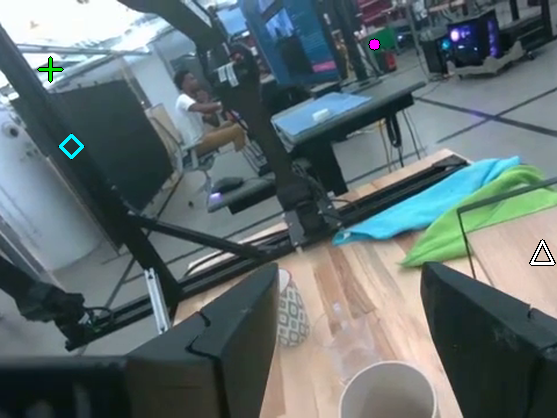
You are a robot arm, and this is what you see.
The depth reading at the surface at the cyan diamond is seventy-eight centimetres.
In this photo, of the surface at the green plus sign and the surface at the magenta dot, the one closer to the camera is the surface at the green plus sign.
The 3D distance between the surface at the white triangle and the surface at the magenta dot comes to six hundred thirty-three centimetres.
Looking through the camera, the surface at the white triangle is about thirty-four centimetres away.
